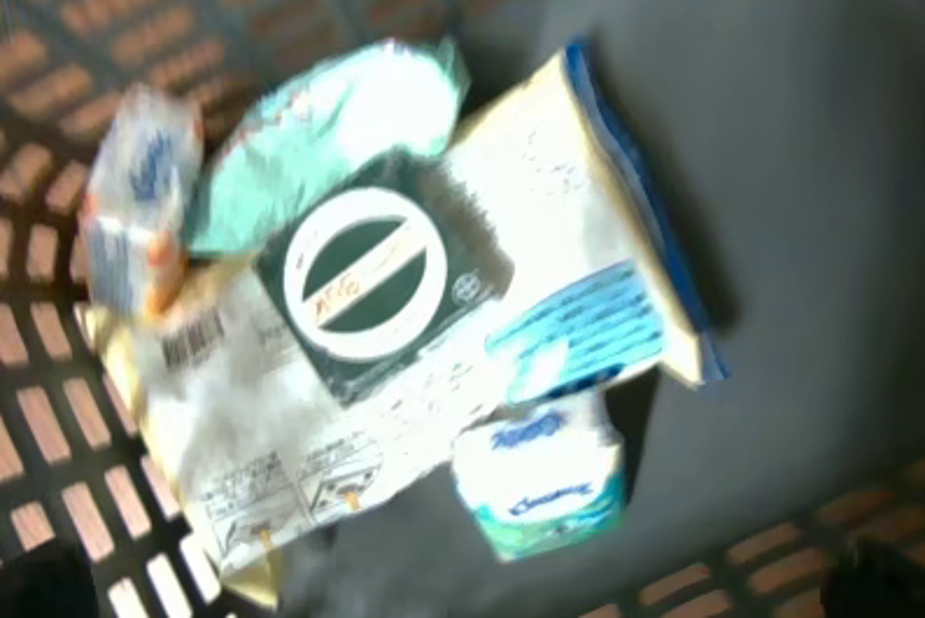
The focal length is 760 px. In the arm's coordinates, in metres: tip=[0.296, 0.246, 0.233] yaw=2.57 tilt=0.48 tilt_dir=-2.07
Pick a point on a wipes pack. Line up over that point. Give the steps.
Wipes pack: pixel (401, 327)
Spot straight below the gripper: (465, 428)
Offset right in the image ≈ -0.022 m
Offset up in the image ≈ 0.034 m
Image right, in the arm's axes = (cos(yaw), sin(yaw)) = (cos(2.57), sin(2.57)) = (-0.841, 0.541)
Image up, in the arm's axes = (-sin(yaw), cos(yaw)) = (-0.541, -0.841)
Move = offset right · image right + offset up · image up = -0.022 · (-0.841, 0.541) + 0.034 · (-0.541, -0.841) = (0.000, -0.040) m
New position = tip + move = (0.296, 0.246) + (0.000, -0.040) = (0.296, 0.206) m
Length of the move = √(0.000² + (-0.040)²) = 0.040 m
Lined up before moving (within 0.02 m)? 0.040 ≥ 0.02, so no
